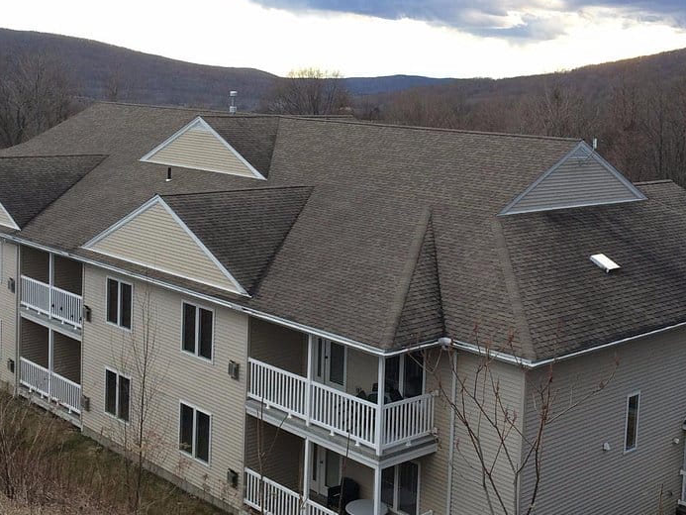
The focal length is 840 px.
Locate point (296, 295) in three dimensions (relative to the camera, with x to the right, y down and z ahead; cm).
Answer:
(-91, 73, 1640)

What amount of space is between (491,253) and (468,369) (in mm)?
2598

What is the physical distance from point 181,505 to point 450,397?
6.60 m

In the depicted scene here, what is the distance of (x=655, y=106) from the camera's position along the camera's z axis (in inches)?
2607

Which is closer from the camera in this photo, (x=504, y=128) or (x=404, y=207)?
(x=404, y=207)

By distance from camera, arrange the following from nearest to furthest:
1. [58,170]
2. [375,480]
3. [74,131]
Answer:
[375,480]
[58,170]
[74,131]

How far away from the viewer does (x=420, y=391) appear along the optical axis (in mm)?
16217

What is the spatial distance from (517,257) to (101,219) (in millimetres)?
11554

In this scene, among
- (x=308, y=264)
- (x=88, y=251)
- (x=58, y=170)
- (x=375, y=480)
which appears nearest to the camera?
(x=375, y=480)

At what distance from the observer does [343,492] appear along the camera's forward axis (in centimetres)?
1685

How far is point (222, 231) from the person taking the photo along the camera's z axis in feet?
58.3

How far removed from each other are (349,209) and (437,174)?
7.12 ft

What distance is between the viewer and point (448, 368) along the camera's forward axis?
15166 mm

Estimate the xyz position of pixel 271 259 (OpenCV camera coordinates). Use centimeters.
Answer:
(-152, 4, 1787)

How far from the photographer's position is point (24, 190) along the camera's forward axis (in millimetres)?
24520

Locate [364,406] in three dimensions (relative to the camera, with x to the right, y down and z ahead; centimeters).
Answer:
(37, 256, 1490)

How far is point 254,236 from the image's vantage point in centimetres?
1817

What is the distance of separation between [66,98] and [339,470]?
60971mm

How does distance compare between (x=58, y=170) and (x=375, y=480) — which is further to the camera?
(x=58, y=170)

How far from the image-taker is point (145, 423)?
19.4 m

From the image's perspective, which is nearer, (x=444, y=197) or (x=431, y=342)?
(x=431, y=342)

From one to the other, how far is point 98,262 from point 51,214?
4.74 meters

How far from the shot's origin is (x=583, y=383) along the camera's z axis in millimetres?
15339
